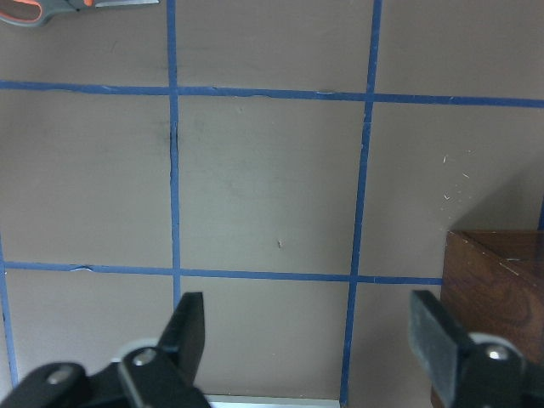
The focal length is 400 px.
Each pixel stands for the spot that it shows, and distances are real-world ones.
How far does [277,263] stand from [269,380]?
180mm

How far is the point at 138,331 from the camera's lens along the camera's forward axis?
556mm

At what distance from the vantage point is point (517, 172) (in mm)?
499

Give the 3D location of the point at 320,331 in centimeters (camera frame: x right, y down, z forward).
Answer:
(5.8, 17.8, 55.2)

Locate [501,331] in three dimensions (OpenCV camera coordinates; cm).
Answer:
(21.9, 12.7, 39.0)

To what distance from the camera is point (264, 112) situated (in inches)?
19.12

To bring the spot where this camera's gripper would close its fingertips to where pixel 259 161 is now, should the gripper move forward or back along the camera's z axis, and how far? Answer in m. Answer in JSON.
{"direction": "forward", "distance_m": 0.340}

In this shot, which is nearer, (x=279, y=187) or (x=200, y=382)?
(x=279, y=187)

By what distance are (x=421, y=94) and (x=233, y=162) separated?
9.58 inches

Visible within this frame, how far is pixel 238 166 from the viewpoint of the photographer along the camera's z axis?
1.644ft

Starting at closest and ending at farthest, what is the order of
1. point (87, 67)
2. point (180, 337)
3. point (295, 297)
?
point (180, 337) < point (87, 67) < point (295, 297)

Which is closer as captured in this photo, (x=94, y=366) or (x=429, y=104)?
(x=429, y=104)

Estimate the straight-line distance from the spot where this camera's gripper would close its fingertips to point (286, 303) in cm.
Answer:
39.7

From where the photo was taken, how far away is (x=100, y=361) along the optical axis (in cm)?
56.7

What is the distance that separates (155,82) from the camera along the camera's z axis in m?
0.48

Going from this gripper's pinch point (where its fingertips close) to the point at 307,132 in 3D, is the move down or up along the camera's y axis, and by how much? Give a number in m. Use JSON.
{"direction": "up", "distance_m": 0.126}

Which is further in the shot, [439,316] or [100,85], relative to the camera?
[100,85]

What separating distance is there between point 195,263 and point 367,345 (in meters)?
0.27

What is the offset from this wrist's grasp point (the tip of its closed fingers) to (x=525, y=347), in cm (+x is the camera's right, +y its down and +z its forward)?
(20.8, 9.0, 19.2)

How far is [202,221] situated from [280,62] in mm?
221

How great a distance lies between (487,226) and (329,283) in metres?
0.22

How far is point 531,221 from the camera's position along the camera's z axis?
20.21 inches

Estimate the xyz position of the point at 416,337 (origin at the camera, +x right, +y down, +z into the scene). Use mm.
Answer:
(48, 48, 140)

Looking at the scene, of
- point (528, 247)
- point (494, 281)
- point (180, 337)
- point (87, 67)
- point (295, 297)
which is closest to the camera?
point (180, 337)

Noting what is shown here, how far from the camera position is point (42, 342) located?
561 millimetres

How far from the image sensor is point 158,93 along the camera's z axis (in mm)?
482

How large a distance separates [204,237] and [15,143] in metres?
0.26
